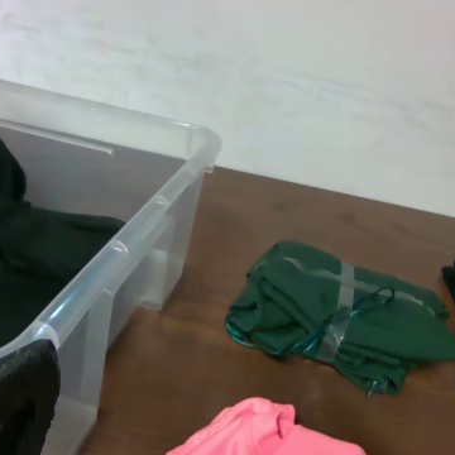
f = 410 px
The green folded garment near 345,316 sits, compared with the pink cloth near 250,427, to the right in the photo.
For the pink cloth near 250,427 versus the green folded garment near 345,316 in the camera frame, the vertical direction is down.
